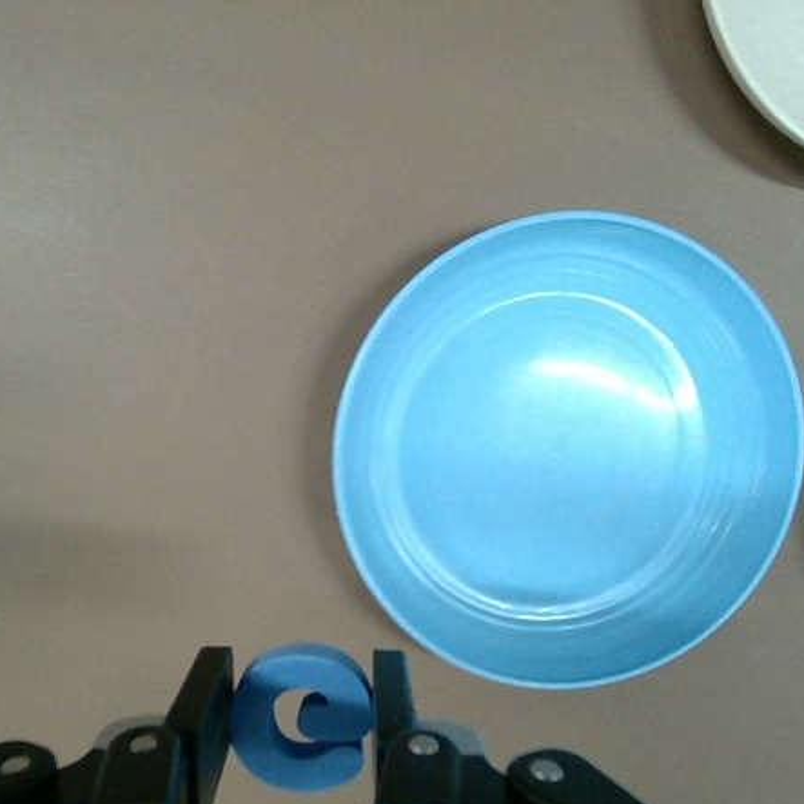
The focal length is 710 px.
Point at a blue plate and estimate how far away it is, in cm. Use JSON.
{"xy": [570, 427], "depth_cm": 30.9}
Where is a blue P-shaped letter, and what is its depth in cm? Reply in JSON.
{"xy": [336, 706], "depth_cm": 14.5}
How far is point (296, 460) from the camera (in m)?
0.308
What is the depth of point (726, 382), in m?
0.303
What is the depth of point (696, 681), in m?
0.333
